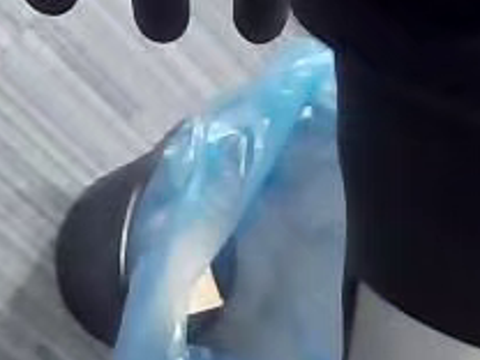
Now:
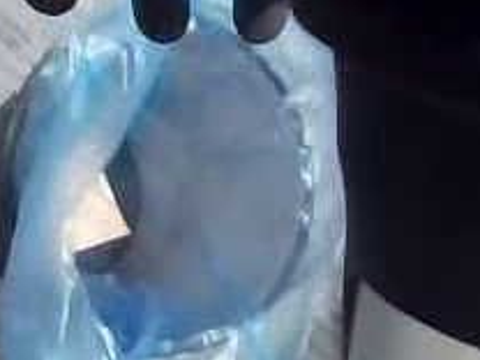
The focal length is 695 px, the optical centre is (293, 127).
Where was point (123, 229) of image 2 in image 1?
[216, 301]
